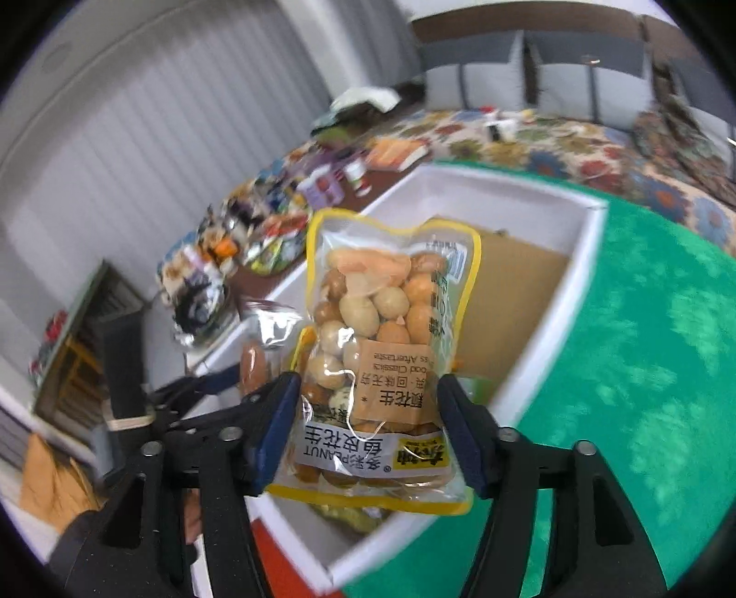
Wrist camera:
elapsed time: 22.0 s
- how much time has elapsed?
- 22.0 seconds have elapsed.
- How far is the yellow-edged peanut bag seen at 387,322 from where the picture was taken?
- About 12.9 cm
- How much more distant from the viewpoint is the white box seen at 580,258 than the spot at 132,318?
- About 9.4 cm
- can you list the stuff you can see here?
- there's a gripper, a snack bag, a white box, a green cloth, a patterned sofa with cushions, a grey curtain and lots of small items in the background.
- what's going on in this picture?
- a black gripper is holding up a clear snack bag with yellow edges over a white box, with a cluttered room behind it.
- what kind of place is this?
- a living room with a sofa
